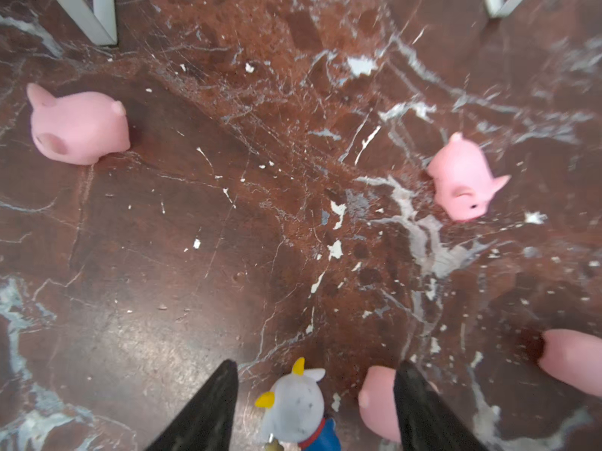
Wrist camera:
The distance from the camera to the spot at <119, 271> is 14.9 cm.
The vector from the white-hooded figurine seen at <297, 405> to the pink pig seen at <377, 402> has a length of 4.0 cm.
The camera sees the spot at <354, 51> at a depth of 18.2 cm.
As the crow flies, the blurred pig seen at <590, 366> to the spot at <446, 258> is 9.0 cm.
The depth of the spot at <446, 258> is 16.2 cm.
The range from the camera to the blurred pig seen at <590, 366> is 13.4 cm.
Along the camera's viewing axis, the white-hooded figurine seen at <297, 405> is 12.2 cm out.
